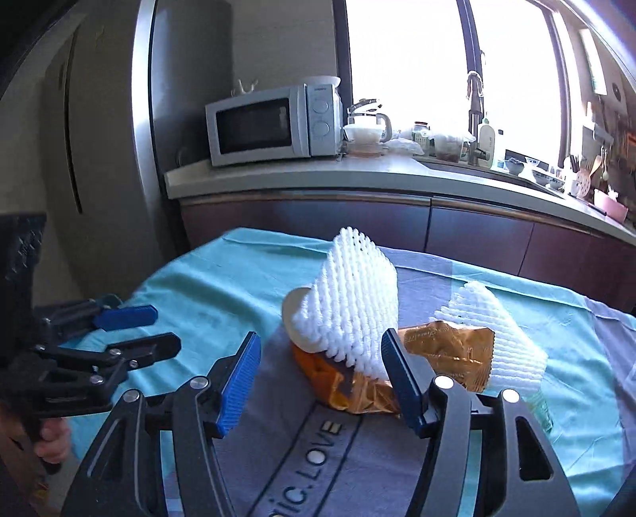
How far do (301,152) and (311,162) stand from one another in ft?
0.163

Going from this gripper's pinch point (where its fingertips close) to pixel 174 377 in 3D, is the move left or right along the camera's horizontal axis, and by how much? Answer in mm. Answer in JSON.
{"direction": "left", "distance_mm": 139}

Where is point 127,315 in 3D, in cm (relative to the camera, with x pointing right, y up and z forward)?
(-16.4, -3.4, 15.8)

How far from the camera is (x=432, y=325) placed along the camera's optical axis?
0.171 m

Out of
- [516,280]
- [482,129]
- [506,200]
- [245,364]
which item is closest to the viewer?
[245,364]

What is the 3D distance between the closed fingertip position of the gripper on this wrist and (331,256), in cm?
7.6

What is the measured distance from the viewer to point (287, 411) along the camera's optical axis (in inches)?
6.60

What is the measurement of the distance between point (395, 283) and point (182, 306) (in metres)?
0.250

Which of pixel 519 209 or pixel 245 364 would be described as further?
pixel 519 209

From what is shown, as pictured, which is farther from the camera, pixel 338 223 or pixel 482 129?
pixel 482 129

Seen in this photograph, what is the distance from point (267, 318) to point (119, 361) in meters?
0.166

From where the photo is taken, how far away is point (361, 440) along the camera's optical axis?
0.145 meters

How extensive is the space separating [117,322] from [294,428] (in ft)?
0.555

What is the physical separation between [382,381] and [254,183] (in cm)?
57.2

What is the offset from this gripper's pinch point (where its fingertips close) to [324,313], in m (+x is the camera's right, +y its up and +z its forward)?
(0.001, 0.014, 0.010)

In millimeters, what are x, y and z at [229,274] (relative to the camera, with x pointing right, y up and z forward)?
(-128, 2, 329)

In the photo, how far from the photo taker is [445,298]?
265 mm

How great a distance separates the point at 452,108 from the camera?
0.860 m

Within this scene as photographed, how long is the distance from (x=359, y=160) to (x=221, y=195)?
43.9 cm

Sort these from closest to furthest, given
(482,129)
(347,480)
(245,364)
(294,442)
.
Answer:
1. (245,364)
2. (347,480)
3. (294,442)
4. (482,129)

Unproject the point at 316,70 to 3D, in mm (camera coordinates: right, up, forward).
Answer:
(-17, 908, 799)

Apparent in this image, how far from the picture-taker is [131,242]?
637mm

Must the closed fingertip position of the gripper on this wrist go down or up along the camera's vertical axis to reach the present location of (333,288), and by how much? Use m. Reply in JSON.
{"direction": "up", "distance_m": 0.028}

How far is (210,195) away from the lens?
2.063 feet

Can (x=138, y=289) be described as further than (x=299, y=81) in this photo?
No

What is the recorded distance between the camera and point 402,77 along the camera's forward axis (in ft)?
2.727

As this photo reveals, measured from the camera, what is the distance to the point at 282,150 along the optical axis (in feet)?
2.288
